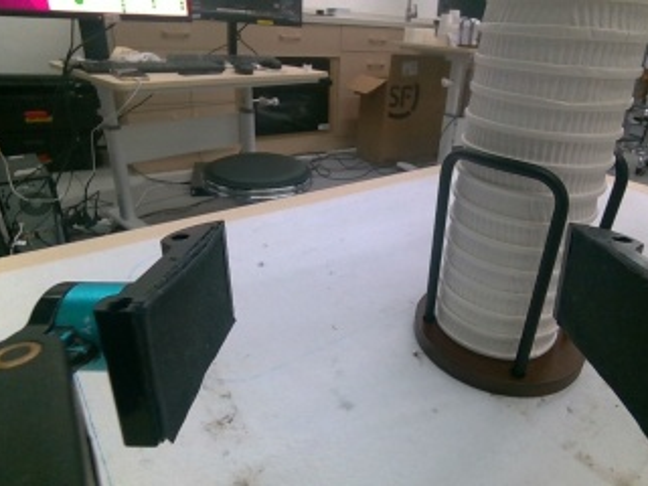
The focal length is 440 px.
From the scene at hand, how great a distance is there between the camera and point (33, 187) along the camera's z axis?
1460 mm

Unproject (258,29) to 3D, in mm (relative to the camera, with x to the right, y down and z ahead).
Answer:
(-361, -1187, 2462)

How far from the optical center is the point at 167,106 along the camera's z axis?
2.017 meters

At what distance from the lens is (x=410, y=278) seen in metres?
0.351

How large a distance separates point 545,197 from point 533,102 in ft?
0.148

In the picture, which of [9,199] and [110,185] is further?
[110,185]

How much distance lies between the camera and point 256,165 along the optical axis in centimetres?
132.9

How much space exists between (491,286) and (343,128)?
2.897m

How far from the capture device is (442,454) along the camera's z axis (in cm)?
20.7

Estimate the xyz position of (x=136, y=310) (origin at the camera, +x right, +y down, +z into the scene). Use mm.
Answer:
(-26, 10, 64)

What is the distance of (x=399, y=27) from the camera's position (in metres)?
2.941

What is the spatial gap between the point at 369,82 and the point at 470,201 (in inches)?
102.17

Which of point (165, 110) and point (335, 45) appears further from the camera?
point (335, 45)

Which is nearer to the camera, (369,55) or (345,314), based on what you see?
(345,314)

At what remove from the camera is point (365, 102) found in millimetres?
2722

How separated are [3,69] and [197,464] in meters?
2.933

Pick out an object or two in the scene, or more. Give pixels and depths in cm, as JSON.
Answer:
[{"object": "holder", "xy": [493, 359], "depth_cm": 24.9}]

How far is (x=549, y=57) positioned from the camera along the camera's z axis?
0.182 metres
